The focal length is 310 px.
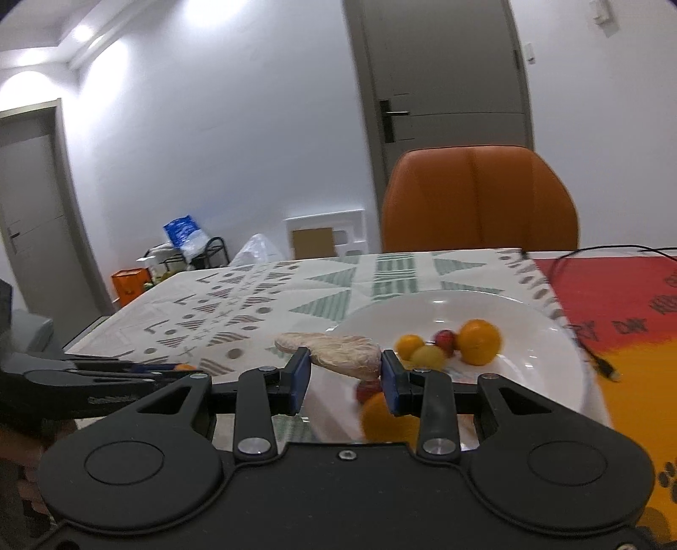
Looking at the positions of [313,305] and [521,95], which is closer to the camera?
[313,305]

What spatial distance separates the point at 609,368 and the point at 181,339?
0.455 meters

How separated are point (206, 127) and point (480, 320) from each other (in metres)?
1.943

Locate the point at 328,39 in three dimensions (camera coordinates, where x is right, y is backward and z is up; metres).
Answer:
(-0.100, -1.305, 1.257)

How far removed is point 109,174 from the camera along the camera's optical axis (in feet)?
6.165

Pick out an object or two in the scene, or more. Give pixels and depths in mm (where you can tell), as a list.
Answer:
- pale peeled citrus segment (338, 352): 133 mm
- red cloth (613, 296): 288 mm
- yellow fruit (427, 356): 229 mm
- white bowl (549, 334): 210 mm
- black cable (592, 355)

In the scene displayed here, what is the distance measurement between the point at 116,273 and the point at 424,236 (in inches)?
101.96

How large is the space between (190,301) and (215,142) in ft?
5.142

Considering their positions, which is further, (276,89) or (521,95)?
(276,89)

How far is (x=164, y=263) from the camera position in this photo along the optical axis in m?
1.948

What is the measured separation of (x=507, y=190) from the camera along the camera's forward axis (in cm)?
65.8

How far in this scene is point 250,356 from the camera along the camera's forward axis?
0.299 metres

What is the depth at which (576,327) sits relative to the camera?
10.36 inches

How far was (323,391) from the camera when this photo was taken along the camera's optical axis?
0.215 metres

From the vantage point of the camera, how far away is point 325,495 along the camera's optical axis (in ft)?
0.145

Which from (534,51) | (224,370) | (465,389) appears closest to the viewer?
(465,389)

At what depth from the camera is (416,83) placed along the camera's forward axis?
1.339 metres

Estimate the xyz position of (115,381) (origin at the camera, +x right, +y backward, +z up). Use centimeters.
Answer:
(-12.8, -13.3, -5.7)
